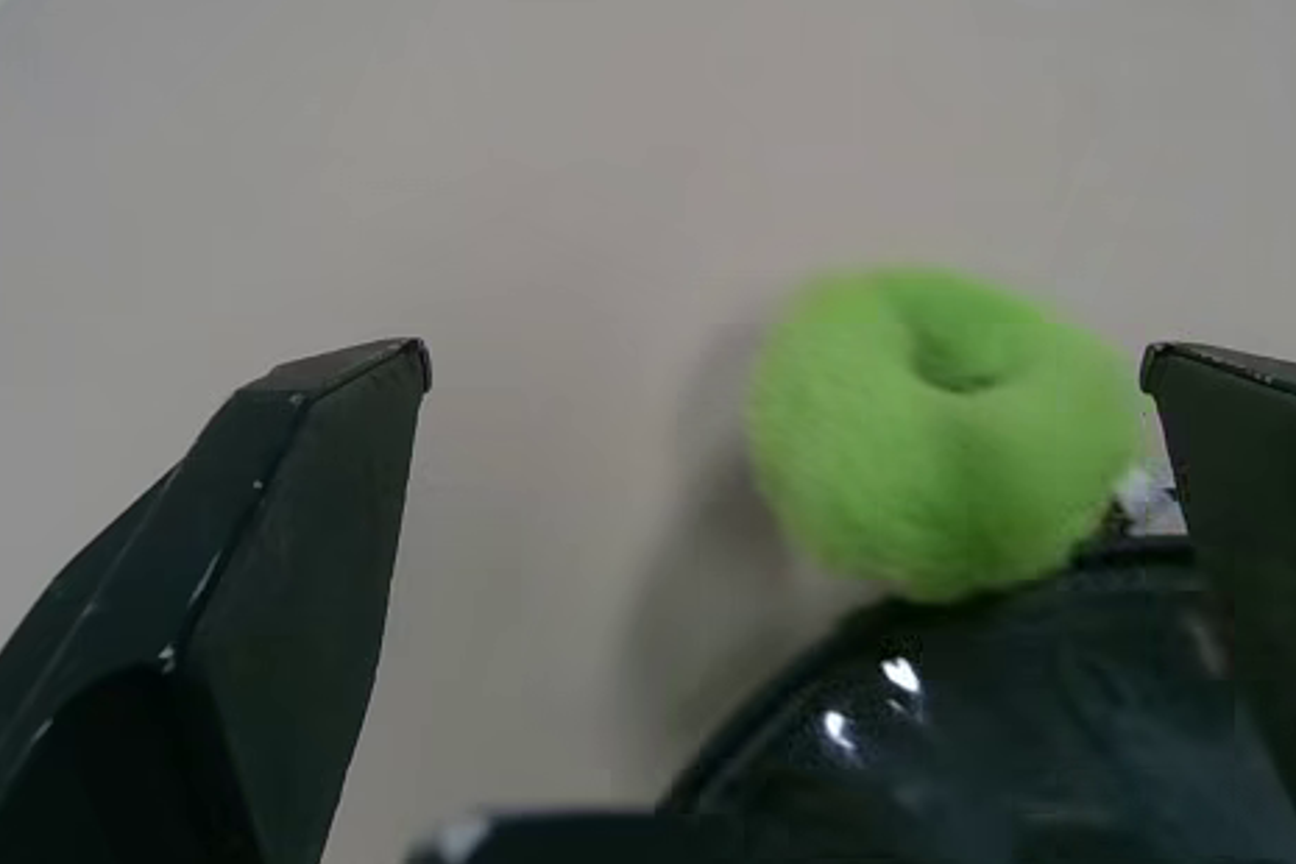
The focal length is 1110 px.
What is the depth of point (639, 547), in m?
0.195
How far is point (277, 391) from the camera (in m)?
0.079
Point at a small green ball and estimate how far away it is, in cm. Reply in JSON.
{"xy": [937, 427], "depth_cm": 14.9}
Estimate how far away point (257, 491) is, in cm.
6.8
